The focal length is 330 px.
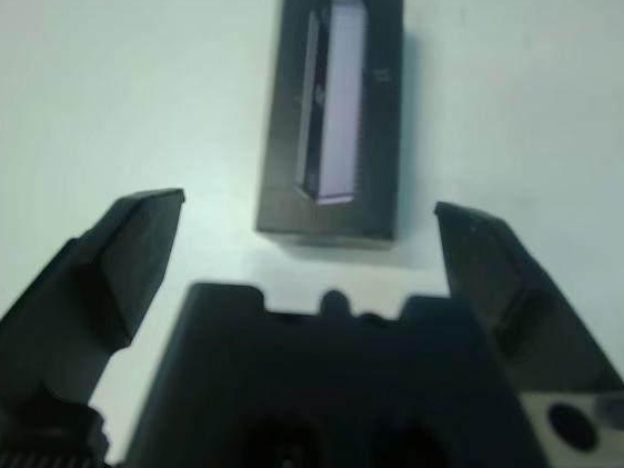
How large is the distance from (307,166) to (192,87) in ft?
0.32

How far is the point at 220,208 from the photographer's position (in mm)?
167

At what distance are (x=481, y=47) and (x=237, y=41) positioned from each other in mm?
129

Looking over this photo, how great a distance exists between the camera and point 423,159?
151 mm

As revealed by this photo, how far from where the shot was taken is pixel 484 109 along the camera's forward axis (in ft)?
0.49

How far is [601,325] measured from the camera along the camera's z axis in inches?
4.93

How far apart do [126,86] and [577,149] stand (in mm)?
238

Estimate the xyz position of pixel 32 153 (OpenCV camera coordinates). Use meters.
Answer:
(-0.174, -0.050, 0.199)

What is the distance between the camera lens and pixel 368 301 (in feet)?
0.47

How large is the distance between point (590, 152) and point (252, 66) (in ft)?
0.55

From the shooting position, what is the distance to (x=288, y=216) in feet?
0.45

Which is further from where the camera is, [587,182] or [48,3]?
[48,3]

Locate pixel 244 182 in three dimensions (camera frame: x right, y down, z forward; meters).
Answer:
(-0.034, -0.026, 0.167)

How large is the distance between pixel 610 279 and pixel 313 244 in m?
0.12

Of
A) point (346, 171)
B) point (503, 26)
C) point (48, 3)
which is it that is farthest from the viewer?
point (48, 3)

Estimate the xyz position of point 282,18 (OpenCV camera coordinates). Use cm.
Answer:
(-1.4, -10.1, 15.2)

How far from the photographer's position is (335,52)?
0.14m

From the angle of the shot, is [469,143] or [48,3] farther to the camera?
[48,3]

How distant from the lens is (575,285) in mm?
130

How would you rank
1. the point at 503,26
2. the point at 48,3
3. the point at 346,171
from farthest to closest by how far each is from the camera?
the point at 48,3, the point at 503,26, the point at 346,171

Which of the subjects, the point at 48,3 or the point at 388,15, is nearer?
the point at 388,15

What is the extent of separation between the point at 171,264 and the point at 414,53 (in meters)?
0.16

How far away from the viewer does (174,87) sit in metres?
0.19
